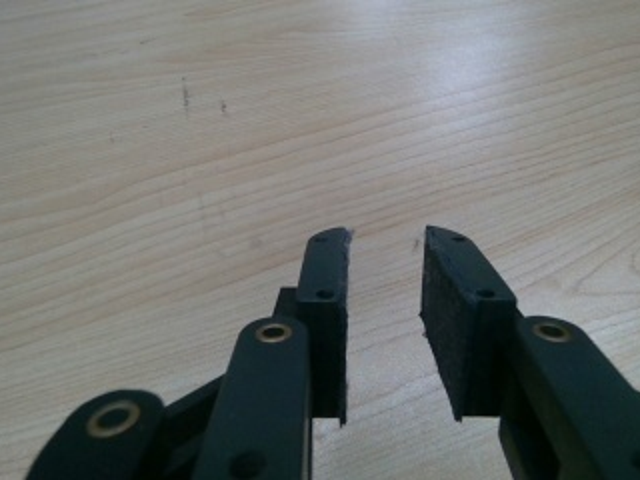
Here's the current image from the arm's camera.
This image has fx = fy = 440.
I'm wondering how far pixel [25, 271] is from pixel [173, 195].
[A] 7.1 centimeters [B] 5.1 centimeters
A
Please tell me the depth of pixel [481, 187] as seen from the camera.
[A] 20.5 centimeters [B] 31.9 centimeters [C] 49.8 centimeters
A
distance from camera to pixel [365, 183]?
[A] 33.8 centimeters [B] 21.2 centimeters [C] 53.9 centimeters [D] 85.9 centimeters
B
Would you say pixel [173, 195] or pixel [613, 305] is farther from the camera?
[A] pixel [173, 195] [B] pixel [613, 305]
A
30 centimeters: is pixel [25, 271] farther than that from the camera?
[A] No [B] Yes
A
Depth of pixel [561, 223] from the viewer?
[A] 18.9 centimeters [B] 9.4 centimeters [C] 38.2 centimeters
A
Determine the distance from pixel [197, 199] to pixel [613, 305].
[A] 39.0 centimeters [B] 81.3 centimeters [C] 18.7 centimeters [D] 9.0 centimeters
C
